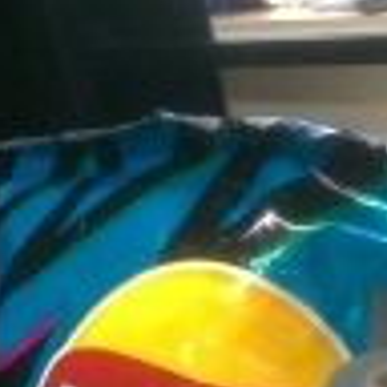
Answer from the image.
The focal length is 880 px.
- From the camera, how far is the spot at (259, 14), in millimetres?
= 1917
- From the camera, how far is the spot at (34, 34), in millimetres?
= 1476
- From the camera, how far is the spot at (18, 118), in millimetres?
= 1511
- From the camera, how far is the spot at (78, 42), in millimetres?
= 1473
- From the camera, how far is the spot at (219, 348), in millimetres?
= 131
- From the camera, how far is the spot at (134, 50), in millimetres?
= 1432
